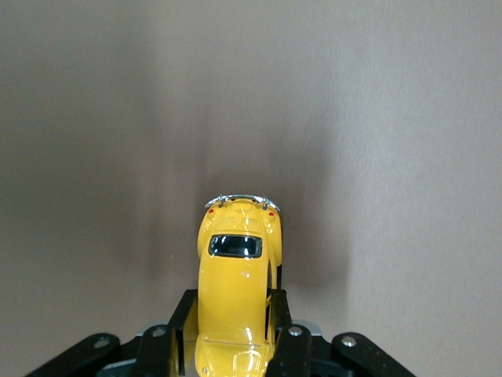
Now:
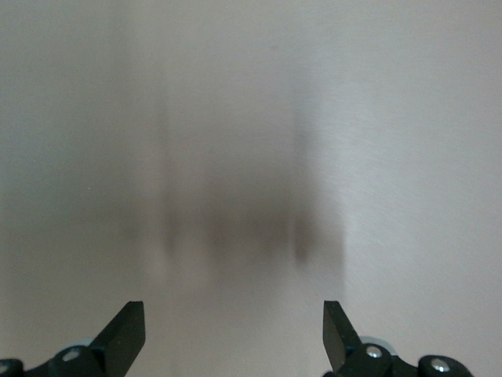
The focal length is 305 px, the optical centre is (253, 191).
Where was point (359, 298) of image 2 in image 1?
[490, 133]
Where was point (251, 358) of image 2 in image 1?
[328, 213]
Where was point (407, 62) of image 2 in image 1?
out of view
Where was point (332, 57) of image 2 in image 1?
out of view
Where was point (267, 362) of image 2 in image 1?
[350, 220]
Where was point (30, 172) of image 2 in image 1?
out of view
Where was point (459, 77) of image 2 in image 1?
out of view
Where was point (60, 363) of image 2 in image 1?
on the gripper
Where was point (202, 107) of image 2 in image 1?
out of view
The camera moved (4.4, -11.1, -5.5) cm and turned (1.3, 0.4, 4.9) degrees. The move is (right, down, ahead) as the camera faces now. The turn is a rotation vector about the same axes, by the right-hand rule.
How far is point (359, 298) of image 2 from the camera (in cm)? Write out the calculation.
In image 1: (490, 133)
Lens distortion: small
With the camera's turn undone = (490, 133) rotated by (-1.3, -0.4, -4.9) degrees = (480, 121)
Disparity in y = 121 - 298 = -177 px
Pixels from centre = 121 - 191 = -70 px
Depth = (focal length * move down - pixels from centre * move ahead) / disparity = (305 * (-11.1) - (-70) * (-5.5)) / (-177) = (-3385.5 - 385) / (-177) = -3770.5 / (-177) = 21.3 cm
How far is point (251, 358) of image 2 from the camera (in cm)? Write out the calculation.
In image 1: (328, 213)
Lens distortion: small
With the camera's turn undone = (328, 213) rotated by (-1.3, -0.4, -4.9) degrees = (328, 214)
Disparity in y = 214 - 358 = -144 px
Pixels from centre = 214 - 191 = 23 px
Depth = (focal length * move down - pixels from centre * move ahead) / disparity = (305 * (-11.1) - 23 * (-5.5)) / (-144) = (-3385.5 - (-126.5)) / (-144) = -3259 / (-144) = 22.6 cm
